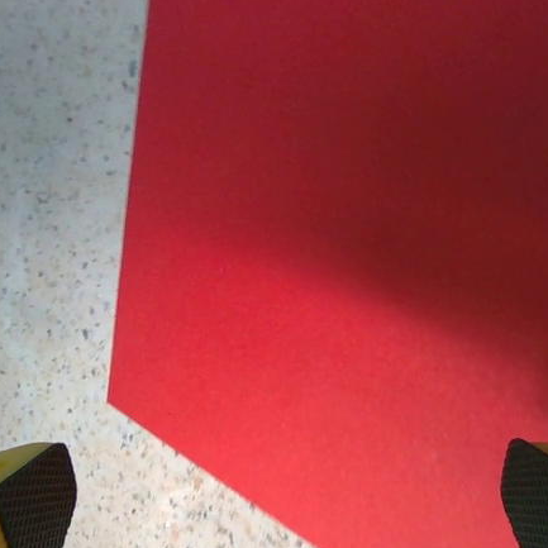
Q: To get the tool pointing straight at the red sheet seen at (401, 256), which way do I go and by how much? (Unit: mm) A rough figure will do. Tell me briefly.
A: Needs 28 millimeters right and 24 millimeters up to point at the red sheet seen at (401, 256).
Q: After a 30 millimeters push forward along its pointing axis, is the end effector still shy of the red sheet seen at (401, 256)?
A: Yes.
